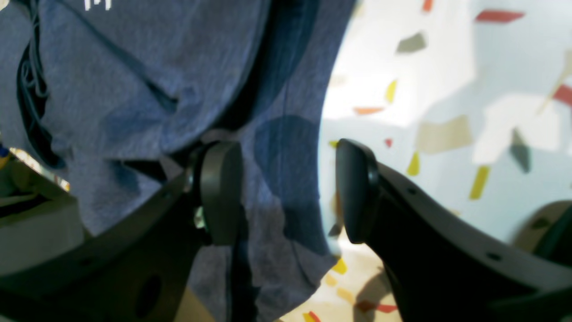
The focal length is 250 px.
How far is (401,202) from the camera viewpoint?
0.072 meters

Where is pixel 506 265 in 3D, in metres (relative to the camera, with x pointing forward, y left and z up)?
(0.048, -0.043, -0.021)

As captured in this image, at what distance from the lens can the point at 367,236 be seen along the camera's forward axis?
88 millimetres

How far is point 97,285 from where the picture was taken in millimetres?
48

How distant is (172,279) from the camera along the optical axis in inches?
2.89

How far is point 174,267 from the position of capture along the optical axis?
74 millimetres

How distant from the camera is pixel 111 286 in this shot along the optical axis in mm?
52

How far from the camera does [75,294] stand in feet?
0.145

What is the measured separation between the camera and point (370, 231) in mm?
86

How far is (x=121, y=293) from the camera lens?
55 millimetres
